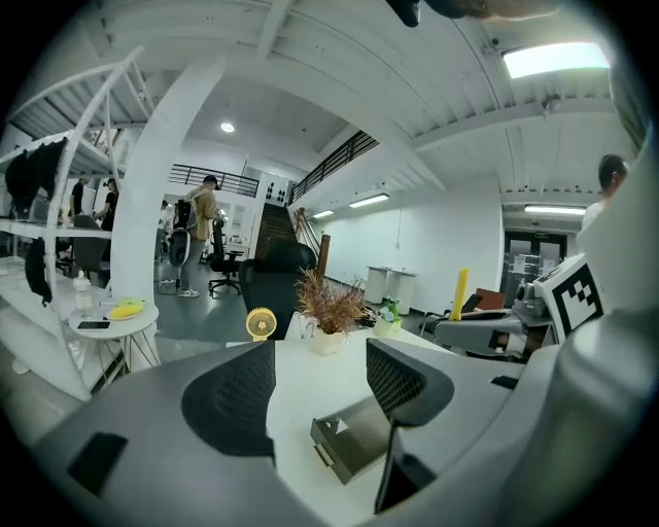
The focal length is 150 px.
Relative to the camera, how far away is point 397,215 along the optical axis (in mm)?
3216

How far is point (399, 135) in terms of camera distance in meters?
1.492

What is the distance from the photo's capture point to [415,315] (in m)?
2.545

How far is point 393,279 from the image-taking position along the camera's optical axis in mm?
3071

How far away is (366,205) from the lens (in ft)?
13.347

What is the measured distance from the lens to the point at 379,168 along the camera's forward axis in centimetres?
237.2

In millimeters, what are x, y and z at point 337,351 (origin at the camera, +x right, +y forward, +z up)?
(33, 477, -293)

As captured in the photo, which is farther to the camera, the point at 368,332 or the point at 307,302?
the point at 368,332

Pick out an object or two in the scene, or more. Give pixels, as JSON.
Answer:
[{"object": "box", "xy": [355, 437]}]

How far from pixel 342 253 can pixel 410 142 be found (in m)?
3.485

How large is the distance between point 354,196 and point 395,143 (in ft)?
7.747

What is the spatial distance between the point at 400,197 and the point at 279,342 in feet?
12.122

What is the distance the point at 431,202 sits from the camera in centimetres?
254.7

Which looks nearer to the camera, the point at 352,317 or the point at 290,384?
the point at 290,384

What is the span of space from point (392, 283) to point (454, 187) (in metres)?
2.202

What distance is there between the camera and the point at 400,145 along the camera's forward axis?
157.4cm

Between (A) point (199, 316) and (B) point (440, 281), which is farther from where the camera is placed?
(B) point (440, 281)

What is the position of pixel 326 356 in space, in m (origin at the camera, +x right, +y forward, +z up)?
(-0.001, 0.452, -0.296)
